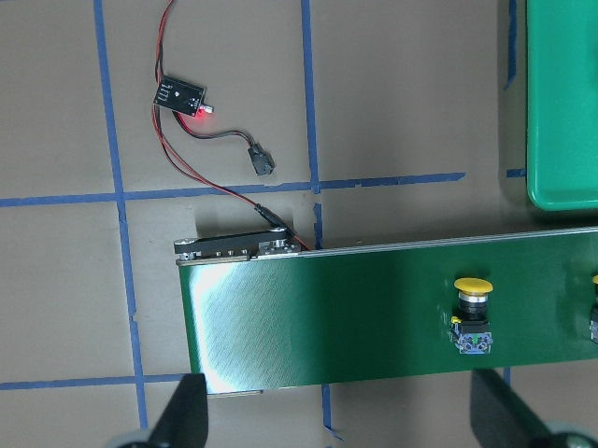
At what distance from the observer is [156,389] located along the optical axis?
0.563 meters

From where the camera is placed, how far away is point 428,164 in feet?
1.748

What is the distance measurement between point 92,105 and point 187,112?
0.386 ft

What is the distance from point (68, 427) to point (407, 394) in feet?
1.471

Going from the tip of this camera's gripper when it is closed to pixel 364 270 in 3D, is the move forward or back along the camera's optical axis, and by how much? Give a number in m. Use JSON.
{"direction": "forward", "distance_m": 0.313}

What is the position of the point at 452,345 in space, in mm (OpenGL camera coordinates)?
(169, -134, -484)

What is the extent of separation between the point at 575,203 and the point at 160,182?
49.8 cm

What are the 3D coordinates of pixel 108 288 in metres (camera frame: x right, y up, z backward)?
(-0.242, -0.079, -0.544)

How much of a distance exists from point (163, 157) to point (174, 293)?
0.170m

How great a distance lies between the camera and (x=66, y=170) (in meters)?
0.523

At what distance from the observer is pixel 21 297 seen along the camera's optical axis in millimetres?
543

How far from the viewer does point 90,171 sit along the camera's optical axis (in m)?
0.524

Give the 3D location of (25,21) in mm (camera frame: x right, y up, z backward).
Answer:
(-320, 238, -500)

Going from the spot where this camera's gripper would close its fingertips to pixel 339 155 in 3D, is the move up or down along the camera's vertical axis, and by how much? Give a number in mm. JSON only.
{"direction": "up", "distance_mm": 143}

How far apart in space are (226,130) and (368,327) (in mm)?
284

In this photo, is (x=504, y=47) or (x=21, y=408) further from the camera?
(x=21, y=408)

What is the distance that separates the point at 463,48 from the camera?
515 mm

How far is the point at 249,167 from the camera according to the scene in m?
0.528

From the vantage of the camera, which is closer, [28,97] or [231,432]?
[28,97]

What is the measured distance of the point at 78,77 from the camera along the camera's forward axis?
0.510m

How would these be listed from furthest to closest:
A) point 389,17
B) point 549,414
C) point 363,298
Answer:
point 549,414, point 389,17, point 363,298

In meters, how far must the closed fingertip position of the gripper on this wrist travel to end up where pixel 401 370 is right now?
0.356

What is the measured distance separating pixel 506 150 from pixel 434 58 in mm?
144

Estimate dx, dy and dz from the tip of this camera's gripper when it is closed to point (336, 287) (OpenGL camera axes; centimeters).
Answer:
(2.6, -1.1, -31.4)

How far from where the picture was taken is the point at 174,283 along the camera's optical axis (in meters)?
0.545

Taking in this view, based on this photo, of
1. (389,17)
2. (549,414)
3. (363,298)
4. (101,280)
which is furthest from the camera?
(549,414)
